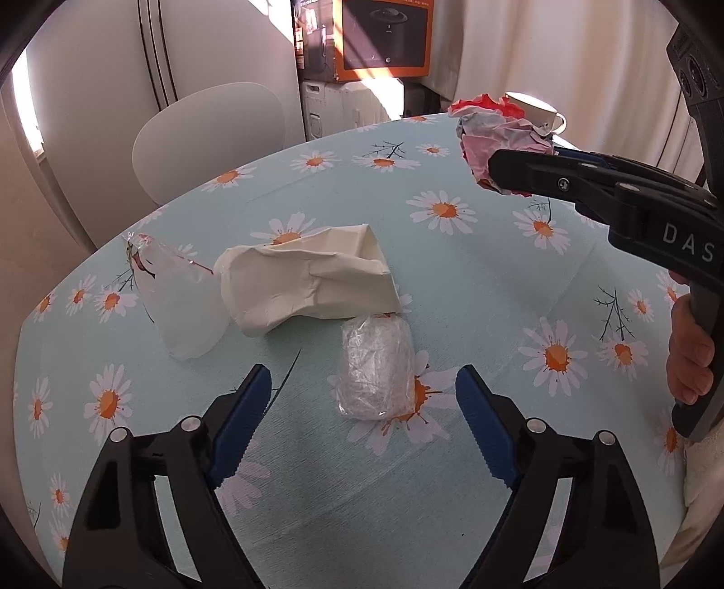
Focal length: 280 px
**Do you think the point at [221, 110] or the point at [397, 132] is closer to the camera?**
The point at [397, 132].

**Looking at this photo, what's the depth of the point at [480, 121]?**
~10.7cm.

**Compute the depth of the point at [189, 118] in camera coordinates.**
~46.3cm.

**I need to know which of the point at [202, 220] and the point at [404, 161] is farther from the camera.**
The point at [404, 161].

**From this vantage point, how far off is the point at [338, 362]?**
~14.8cm.

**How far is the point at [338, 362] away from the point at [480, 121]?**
~14.5cm.

